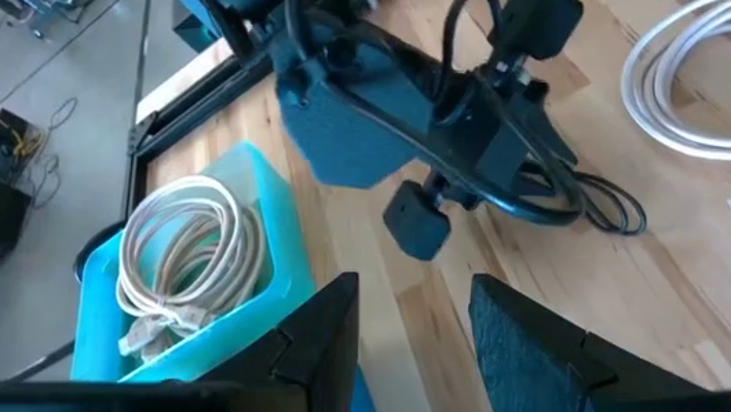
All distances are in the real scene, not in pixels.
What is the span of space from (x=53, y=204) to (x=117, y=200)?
771 millimetres

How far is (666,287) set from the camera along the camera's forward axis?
0.889ft

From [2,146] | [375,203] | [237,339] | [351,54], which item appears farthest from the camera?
[2,146]

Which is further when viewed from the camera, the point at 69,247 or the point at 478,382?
the point at 69,247

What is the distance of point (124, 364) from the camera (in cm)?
47.8

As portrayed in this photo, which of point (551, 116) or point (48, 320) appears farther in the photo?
point (48, 320)

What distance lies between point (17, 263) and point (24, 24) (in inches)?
121.76

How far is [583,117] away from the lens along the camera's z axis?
358 millimetres

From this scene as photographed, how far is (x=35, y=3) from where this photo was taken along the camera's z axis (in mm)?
4390

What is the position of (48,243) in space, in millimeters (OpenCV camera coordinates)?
(-1927, 229, 2745)

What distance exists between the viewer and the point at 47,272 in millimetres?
2573

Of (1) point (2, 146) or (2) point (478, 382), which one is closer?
(2) point (478, 382)

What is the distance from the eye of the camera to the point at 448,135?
241 millimetres

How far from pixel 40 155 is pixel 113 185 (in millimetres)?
1319

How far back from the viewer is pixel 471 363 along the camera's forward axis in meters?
0.312

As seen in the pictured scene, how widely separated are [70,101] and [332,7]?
4266mm

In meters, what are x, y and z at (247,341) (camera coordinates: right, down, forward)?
(-0.105, 0.121, 0.396)

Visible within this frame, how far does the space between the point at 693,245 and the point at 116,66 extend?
4134mm

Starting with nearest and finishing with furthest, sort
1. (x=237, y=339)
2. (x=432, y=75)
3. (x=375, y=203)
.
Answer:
(x=432, y=75) < (x=237, y=339) < (x=375, y=203)

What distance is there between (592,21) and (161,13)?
13.123 feet

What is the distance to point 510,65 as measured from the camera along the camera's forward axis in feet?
0.915

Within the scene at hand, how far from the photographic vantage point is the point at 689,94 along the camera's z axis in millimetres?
322

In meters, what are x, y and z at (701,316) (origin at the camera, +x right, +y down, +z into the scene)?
(0.201, 0.066, 0.255)
